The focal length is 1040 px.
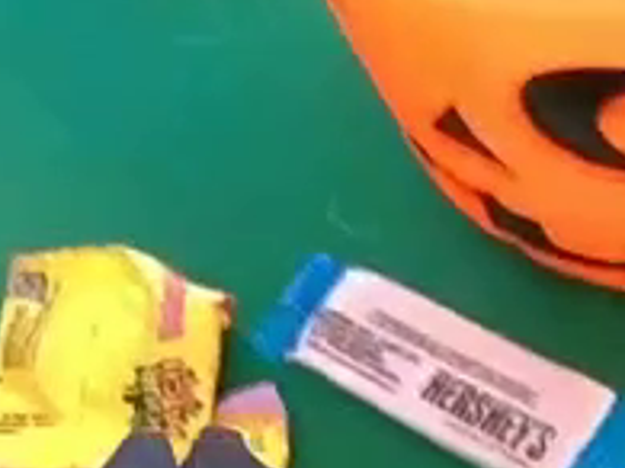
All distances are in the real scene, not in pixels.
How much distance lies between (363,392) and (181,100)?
125mm

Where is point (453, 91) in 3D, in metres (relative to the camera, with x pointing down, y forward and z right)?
(-0.025, 0.192, 0.023)

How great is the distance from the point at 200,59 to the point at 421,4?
18.9 centimetres

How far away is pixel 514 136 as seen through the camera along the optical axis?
0.635 feet

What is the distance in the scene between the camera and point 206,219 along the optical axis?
309mm

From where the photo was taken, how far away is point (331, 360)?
26.6 centimetres

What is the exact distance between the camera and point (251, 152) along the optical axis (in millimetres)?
318

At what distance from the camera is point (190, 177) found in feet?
1.046

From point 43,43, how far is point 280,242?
136mm

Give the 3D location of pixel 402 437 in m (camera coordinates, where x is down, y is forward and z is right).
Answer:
(0.049, 0.258, 0.021)

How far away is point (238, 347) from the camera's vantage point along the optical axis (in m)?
0.281

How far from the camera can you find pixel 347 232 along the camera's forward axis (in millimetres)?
293

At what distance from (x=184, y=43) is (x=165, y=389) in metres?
0.132

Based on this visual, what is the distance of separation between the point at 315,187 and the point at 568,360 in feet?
0.281

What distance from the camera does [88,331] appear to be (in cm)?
28.8

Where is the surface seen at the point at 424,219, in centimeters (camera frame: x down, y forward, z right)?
(-0.3, 28.9, 2.8)

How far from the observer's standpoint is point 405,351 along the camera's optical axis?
26.2cm
